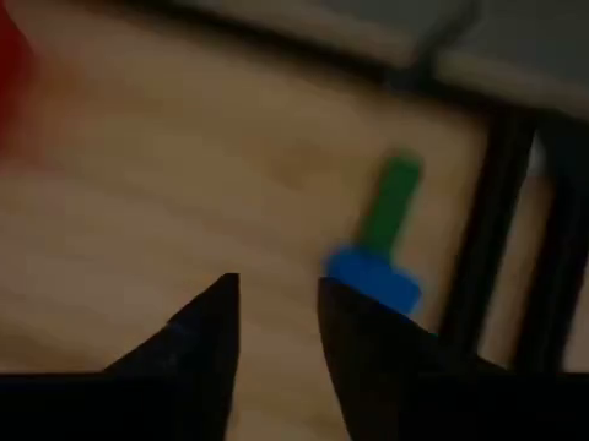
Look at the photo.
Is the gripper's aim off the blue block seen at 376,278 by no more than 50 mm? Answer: Nope
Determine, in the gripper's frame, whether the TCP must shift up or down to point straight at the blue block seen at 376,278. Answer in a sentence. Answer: To aim directly at the blue block seen at 376,278, the end effector must shift, in its own frame, down.
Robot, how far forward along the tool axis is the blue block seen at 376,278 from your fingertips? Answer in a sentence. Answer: The forward distance from the fingertips along the gripper's pointing direction to the blue block seen at 376,278 is 131 mm.
